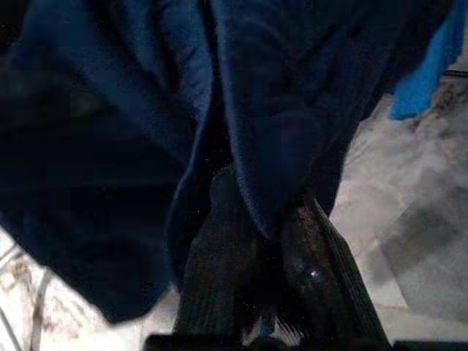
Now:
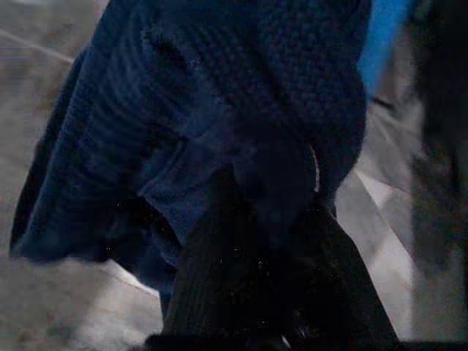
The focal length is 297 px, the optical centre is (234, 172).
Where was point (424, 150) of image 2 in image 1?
out of view
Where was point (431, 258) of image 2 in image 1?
out of view
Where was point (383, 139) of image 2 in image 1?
out of view
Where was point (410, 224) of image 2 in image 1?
out of view
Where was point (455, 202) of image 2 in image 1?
out of view
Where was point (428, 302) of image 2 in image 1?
out of view
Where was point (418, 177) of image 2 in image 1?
out of view
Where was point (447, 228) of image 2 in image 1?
out of view
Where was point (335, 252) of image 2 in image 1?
on the gripper
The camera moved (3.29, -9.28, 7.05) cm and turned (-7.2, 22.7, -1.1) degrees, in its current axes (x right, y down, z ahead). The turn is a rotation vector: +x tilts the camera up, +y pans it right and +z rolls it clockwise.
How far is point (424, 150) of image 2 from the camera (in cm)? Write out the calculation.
Match in image 1: out of view, so can't triangulate
Depth: about 101.5 cm
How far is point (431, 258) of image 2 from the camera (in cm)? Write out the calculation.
Match in image 1: out of view, so can't triangulate
Depth: about 83.6 cm
